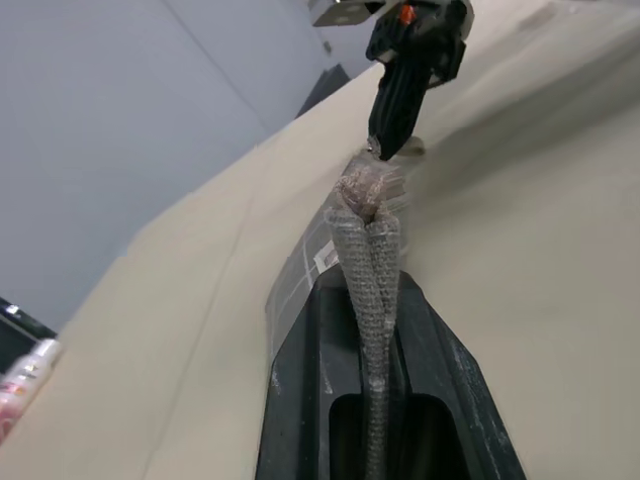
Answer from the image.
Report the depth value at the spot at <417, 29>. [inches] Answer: 8.1
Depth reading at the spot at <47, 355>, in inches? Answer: 17.7
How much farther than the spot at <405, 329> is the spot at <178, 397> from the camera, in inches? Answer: 7.3
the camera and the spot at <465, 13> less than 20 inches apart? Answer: Yes
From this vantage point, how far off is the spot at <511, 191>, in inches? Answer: 7.6
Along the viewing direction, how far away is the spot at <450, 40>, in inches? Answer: 8.5
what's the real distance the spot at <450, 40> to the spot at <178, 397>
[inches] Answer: 10.5
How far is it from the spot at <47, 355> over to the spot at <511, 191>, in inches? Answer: 19.9
